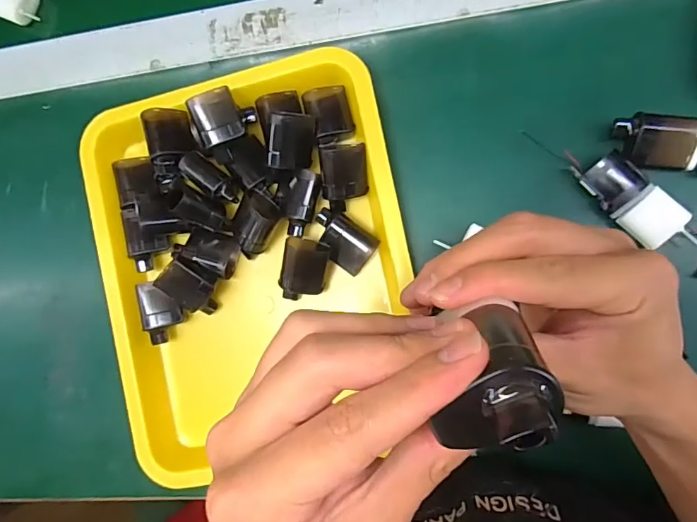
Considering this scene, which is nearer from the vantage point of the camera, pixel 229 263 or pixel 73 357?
pixel 229 263

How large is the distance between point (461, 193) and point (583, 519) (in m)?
0.250

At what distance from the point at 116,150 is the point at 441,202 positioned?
29.4 cm

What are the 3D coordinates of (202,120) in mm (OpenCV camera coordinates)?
(-118, -113, 373)

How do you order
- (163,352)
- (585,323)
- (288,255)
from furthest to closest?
(163,352)
(288,255)
(585,323)

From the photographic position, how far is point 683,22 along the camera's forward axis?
1.184ft

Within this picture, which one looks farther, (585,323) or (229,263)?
(229,263)

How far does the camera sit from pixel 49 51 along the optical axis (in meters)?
0.464

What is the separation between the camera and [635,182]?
34.3 cm

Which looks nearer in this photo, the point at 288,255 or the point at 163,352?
the point at 288,255

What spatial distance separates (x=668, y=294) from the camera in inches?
6.85

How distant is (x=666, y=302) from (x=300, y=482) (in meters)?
0.148

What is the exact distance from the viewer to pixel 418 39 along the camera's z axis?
384 mm

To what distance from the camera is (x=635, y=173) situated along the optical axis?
1.125 ft

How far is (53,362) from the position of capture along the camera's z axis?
44.9 centimetres

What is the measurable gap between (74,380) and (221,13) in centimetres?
37.2

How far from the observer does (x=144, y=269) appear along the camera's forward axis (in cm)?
42.4

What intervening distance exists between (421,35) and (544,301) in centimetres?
29.4

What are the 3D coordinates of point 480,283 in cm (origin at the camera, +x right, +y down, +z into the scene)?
(4.8, 0.8, 16.8)

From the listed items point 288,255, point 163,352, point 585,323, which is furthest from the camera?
point 163,352

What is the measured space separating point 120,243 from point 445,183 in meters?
0.289

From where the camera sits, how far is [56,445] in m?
0.454

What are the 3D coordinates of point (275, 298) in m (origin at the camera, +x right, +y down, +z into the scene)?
(-0.064, 0.033, 0.402)
